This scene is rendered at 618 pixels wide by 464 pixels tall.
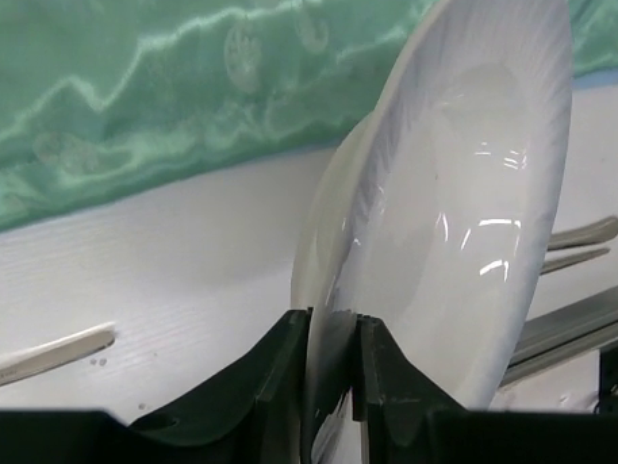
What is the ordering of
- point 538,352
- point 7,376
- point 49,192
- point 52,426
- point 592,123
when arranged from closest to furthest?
point 52,426 → point 49,192 → point 7,376 → point 592,123 → point 538,352

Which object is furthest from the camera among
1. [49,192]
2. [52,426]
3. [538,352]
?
[538,352]

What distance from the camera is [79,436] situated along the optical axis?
34mm

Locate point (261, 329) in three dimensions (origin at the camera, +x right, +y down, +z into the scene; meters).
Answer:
(-0.031, 0.065, 0.352)

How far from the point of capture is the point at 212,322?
0.341 metres

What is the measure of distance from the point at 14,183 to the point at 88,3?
0.097 metres

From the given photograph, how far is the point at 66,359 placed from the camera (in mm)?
317

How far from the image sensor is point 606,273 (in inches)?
17.70

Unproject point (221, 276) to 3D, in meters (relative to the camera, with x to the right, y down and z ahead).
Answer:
(-0.054, 0.028, 0.337)

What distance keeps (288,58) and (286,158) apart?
5.8 centimetres

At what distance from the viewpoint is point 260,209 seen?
0.336 meters

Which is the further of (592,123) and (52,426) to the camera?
(592,123)

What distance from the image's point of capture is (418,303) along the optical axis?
0.663 ft

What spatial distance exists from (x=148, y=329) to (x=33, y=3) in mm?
181

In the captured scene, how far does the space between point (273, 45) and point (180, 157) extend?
8.2 centimetres

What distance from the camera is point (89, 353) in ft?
1.053

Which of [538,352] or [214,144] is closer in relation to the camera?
[214,144]

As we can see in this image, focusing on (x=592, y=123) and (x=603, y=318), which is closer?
(x=592, y=123)

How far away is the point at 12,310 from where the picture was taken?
0.993 feet

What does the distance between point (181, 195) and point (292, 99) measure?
86mm

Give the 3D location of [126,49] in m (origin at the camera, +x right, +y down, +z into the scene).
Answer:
(-0.093, -0.093, 0.285)

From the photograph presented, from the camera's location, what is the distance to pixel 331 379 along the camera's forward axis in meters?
0.125

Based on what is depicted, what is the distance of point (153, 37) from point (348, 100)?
115 millimetres
